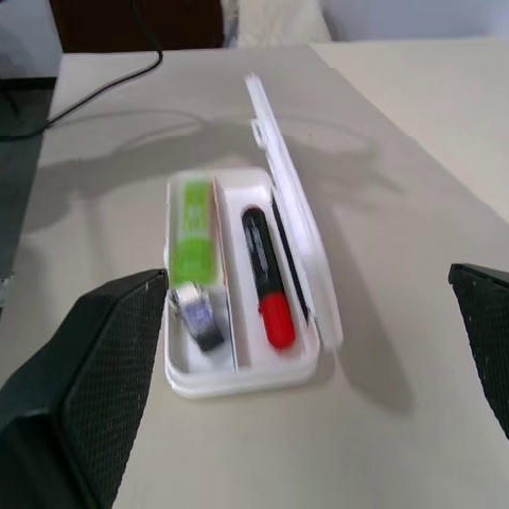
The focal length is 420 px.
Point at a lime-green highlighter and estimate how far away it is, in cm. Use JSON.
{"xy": [191, 262], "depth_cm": 28.1}
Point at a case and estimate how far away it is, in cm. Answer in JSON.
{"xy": [245, 365], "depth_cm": 23.5}
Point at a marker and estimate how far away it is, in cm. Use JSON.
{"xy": [274, 306], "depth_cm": 25.2}
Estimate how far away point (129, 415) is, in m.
0.08
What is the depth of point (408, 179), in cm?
39.7
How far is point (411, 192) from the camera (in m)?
0.38
